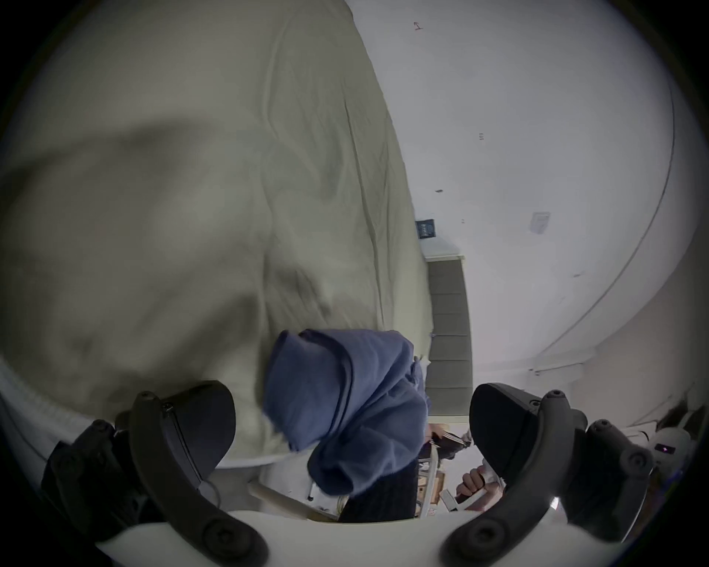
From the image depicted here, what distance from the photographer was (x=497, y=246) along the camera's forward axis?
141.2 cm

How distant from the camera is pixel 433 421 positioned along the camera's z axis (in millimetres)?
928

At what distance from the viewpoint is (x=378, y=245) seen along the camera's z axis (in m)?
0.318

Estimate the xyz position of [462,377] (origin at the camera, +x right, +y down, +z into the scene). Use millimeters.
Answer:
(605, 523, 1013)

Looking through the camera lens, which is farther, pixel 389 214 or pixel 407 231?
pixel 407 231

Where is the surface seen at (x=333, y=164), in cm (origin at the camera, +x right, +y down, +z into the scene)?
(-2.1, -11.5, 18.0)

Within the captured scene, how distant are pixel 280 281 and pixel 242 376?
5.7 centimetres

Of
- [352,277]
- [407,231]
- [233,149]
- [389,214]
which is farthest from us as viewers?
[407,231]

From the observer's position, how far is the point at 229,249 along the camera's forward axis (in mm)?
82

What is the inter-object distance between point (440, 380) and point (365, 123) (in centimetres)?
120.4

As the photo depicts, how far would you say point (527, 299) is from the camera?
1737 mm

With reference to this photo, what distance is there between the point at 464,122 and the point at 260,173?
120.0cm

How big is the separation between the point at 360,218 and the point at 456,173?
3.772ft

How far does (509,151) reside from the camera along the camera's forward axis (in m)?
0.812

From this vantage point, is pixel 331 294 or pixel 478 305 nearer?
pixel 331 294

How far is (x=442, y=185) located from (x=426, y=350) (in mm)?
1002

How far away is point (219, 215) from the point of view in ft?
0.248

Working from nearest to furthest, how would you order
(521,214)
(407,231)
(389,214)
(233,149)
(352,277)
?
(233,149)
(352,277)
(389,214)
(407,231)
(521,214)

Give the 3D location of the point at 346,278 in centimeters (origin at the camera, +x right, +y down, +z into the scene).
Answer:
(-0.8, -0.6, 20.5)

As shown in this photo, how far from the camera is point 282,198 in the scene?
116mm

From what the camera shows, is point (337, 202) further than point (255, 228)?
Yes

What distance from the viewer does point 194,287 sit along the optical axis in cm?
6.6

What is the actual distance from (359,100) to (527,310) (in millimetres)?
2549
